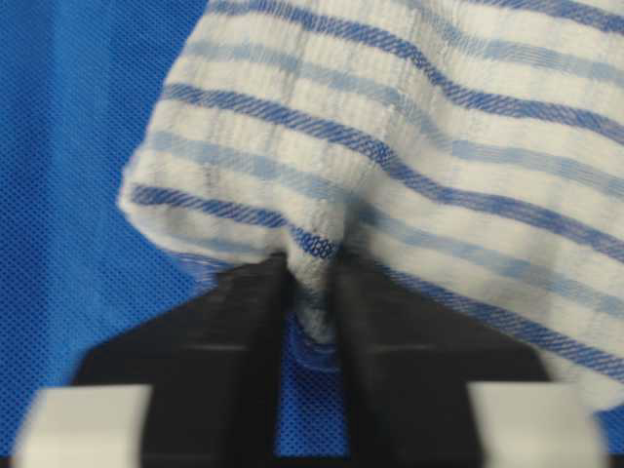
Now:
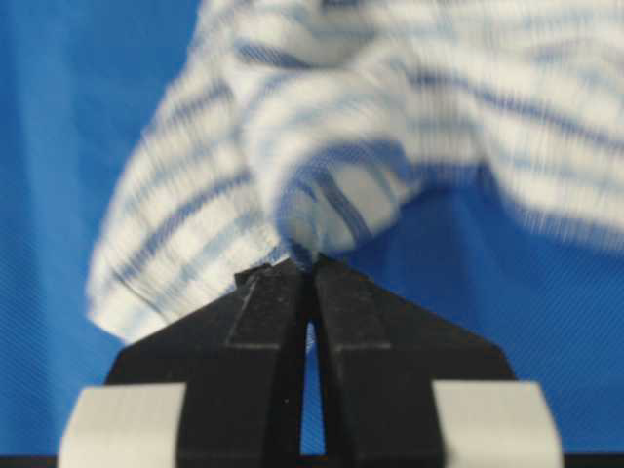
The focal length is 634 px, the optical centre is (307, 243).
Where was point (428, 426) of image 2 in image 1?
on the gripper
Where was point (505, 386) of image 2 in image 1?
on the gripper
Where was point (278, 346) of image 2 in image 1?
on the gripper
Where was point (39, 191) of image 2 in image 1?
[63, 49]
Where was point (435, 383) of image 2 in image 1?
on the gripper
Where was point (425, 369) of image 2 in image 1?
on the gripper
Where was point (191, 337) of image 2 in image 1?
on the gripper
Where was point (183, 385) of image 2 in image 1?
on the gripper
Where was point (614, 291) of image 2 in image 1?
out of view
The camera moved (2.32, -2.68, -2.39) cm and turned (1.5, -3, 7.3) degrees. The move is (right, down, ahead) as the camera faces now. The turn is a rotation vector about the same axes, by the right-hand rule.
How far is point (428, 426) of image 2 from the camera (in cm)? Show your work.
Same point in image 1: it moves with the camera, so can't triangulate
Estimated depth ≈ 7.7 cm
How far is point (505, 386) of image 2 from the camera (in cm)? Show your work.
Same point in image 1: it moves with the camera, so can't triangulate
Estimated depth ≈ 7.9 cm
